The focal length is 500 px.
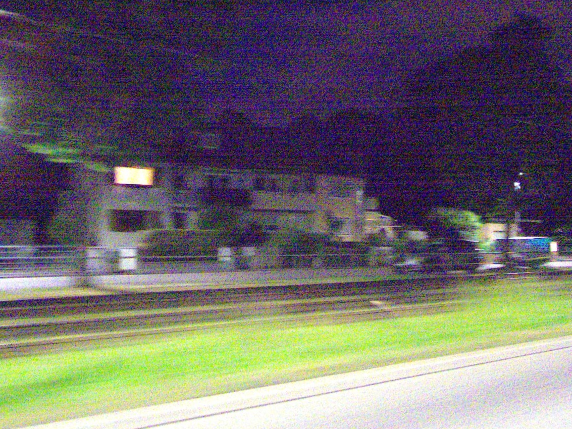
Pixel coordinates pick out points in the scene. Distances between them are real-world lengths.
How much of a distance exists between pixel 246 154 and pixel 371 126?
111 feet

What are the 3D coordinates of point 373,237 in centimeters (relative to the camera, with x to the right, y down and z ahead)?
(527, 135, 3064)

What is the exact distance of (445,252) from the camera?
21.1 meters

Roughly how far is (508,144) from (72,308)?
2022cm

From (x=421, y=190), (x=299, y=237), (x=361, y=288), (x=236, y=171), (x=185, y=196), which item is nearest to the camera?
(x=361, y=288)

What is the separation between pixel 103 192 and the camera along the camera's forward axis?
28.9 m

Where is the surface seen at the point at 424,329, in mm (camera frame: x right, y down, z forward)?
(1823, 1478, 6724)

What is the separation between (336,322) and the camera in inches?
305

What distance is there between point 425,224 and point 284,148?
470 inches

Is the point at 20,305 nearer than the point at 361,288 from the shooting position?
Yes

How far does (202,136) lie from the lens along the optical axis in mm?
33535

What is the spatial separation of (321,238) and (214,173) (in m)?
9.37

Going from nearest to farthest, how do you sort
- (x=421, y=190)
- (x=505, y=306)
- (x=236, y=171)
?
(x=505, y=306) → (x=236, y=171) → (x=421, y=190)

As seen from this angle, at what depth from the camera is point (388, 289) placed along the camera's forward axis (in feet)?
45.3

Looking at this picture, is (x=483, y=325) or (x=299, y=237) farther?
(x=299, y=237)

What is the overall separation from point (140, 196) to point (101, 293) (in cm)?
1915

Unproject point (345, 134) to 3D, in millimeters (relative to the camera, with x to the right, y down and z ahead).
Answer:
(6614, -8689, 57197)

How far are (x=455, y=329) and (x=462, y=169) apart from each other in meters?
18.0

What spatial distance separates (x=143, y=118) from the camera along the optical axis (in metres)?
15.3

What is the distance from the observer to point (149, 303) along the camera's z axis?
10.6 m

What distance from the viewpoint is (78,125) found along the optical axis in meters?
14.1

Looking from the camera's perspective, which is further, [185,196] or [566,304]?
[185,196]

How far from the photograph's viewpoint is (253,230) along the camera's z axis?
31194 mm
